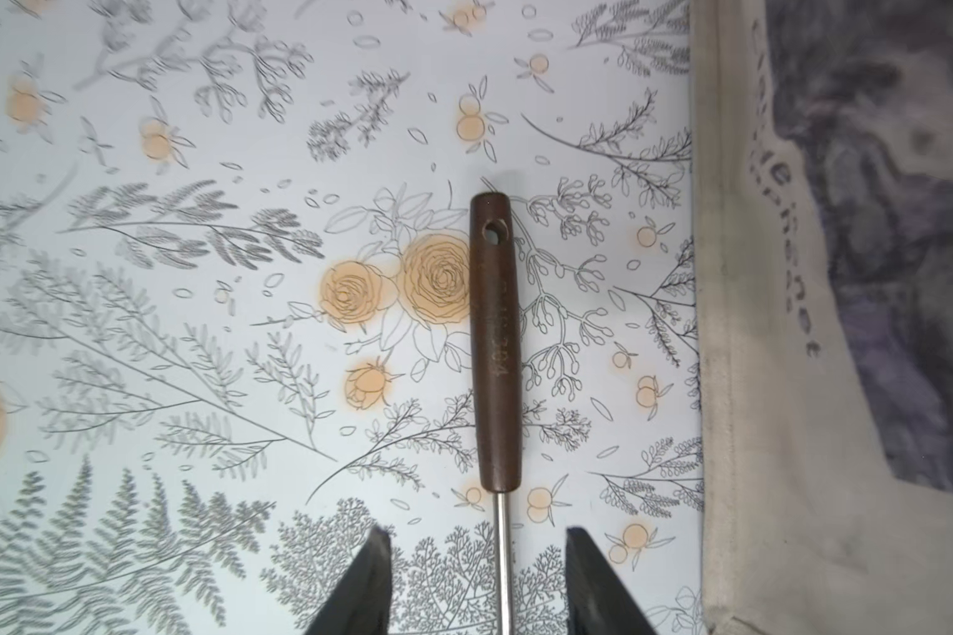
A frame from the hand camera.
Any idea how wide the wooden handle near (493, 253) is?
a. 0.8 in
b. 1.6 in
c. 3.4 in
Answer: a
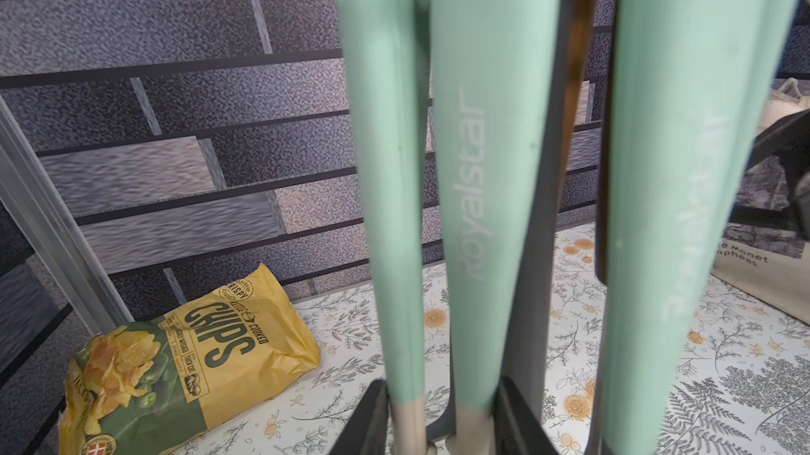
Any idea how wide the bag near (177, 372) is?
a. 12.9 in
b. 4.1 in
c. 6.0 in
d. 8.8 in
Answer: c
